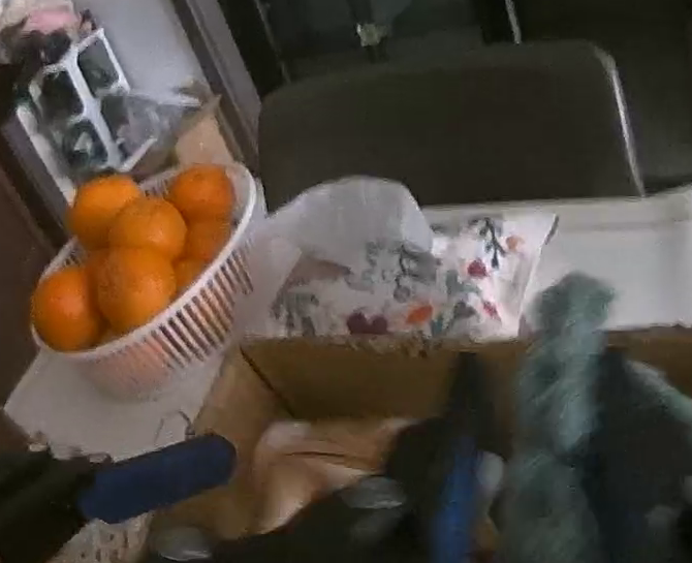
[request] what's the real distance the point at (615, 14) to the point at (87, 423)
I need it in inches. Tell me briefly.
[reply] Roughly 97.6 in in a straight line.
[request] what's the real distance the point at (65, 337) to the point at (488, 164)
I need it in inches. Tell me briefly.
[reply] Roughly 15.2 in in a straight line.
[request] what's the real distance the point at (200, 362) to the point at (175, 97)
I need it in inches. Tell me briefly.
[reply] Roughly 52.9 in in a straight line.
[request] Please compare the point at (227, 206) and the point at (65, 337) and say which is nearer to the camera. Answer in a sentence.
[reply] The point at (65, 337) is nearer the lens.
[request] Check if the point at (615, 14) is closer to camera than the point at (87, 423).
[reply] No
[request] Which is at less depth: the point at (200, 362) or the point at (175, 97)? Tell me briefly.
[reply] The point at (200, 362).
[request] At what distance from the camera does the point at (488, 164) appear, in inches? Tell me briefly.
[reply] 20.6 in from the camera.
